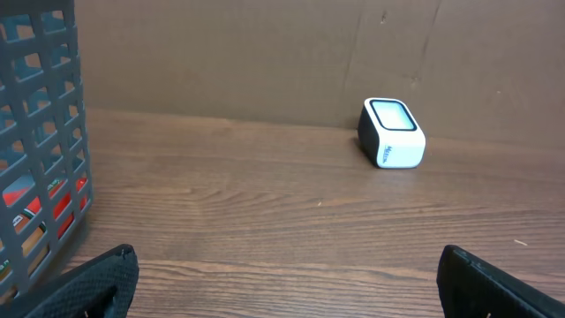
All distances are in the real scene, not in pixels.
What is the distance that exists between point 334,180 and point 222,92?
31.0 cm

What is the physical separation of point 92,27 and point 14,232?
50.3 cm

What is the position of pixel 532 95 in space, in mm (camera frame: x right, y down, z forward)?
(548, -141, 624)

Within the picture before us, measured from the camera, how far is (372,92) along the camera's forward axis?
2.007 feet

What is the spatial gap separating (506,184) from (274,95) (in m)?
0.47

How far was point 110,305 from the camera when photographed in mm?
83

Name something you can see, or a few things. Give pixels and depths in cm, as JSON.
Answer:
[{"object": "cardboard wall", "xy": [264, 53], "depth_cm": 56.8}]

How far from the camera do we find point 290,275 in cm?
29.3

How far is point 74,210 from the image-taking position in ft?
0.85

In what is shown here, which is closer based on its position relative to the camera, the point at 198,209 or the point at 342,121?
the point at 198,209

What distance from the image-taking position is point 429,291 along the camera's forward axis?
29.2cm

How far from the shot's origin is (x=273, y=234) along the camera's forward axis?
0.34m

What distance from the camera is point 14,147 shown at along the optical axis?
181 mm

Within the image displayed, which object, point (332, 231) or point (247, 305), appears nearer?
point (247, 305)

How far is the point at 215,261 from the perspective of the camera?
297 mm

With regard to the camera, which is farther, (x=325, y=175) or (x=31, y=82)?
(x=325, y=175)

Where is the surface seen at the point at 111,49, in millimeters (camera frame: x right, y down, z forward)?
(-338, -216, 559)

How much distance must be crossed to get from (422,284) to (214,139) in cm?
39.7
